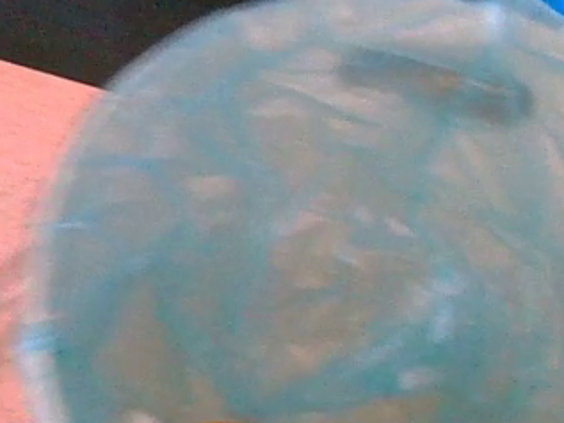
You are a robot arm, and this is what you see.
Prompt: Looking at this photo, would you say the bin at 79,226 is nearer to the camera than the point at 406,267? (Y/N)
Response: Y

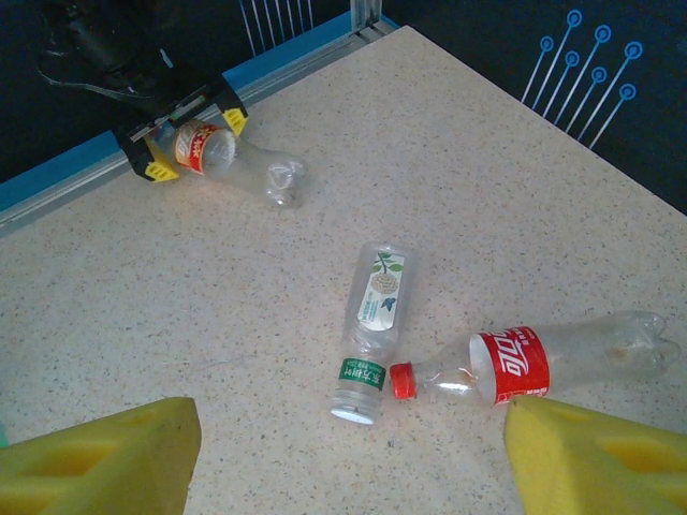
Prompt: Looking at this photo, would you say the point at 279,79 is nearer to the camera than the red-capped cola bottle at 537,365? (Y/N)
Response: N

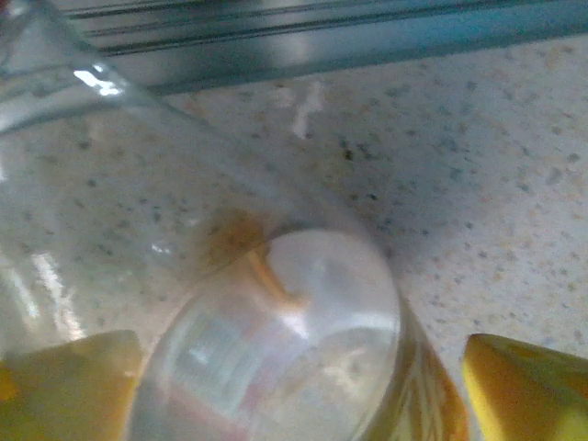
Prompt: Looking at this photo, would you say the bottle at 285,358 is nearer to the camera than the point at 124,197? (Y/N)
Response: N

